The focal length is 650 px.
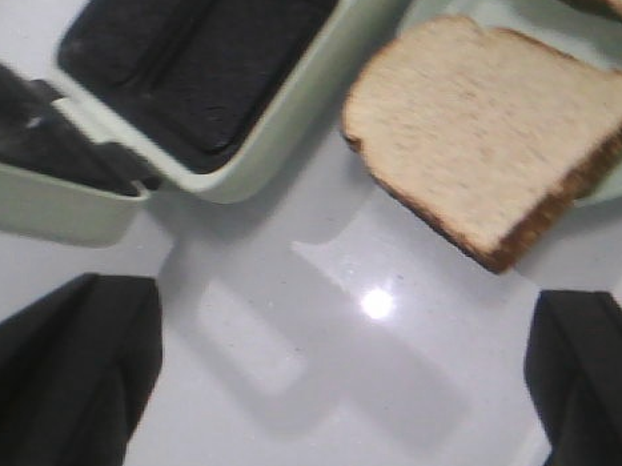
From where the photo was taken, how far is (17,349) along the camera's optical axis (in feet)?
0.274

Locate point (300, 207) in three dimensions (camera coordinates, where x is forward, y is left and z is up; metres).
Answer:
(0.388, 0.006, 0.015)

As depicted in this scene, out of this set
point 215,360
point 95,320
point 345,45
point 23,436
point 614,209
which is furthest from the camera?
point 215,360

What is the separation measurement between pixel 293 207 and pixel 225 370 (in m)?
0.101

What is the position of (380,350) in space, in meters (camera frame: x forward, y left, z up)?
(0.327, -0.034, -0.058)

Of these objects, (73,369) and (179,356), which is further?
(179,356)

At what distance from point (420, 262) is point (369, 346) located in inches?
1.93

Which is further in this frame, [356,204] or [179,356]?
[179,356]

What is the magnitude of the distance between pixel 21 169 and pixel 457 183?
0.614 feet

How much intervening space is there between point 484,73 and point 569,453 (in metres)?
0.261

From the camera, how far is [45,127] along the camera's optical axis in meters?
0.373

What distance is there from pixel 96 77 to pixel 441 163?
270 mm

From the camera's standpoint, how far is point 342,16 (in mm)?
343

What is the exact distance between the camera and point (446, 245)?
1.070 ft

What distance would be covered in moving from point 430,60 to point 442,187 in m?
0.080

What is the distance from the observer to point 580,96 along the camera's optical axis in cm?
28.6

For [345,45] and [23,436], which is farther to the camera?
[345,45]

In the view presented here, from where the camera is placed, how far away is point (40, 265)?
527 millimetres

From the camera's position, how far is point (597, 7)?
0.296 m

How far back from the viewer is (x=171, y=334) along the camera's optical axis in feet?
1.368

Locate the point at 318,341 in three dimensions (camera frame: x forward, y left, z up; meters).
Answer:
(0.350, -0.004, -0.057)

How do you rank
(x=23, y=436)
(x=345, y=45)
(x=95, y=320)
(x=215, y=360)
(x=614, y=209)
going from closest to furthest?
(x=23, y=436)
(x=95, y=320)
(x=614, y=209)
(x=345, y=45)
(x=215, y=360)

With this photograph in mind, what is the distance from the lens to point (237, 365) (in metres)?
0.378
